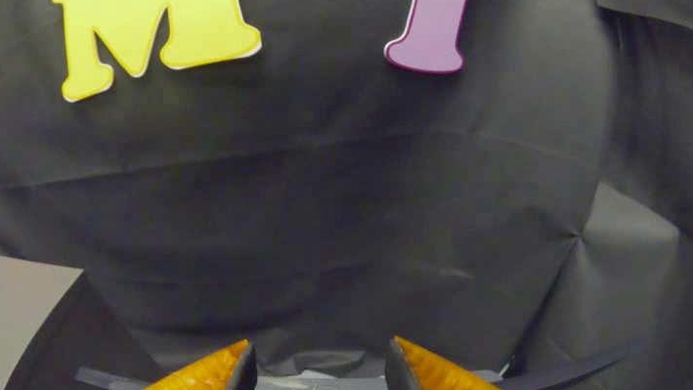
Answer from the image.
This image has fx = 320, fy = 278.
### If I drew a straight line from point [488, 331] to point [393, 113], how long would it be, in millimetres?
Around 559 mm.

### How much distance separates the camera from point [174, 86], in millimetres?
Around 362 mm.

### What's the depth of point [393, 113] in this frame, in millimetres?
Around 424 mm.

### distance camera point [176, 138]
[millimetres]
Around 402 mm.

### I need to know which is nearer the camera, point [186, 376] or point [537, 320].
Point [186, 376].

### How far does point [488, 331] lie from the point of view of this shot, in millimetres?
Around 586 mm.

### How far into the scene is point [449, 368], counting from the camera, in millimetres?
Around 106 mm.

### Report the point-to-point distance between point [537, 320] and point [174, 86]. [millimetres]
Around 837 mm.

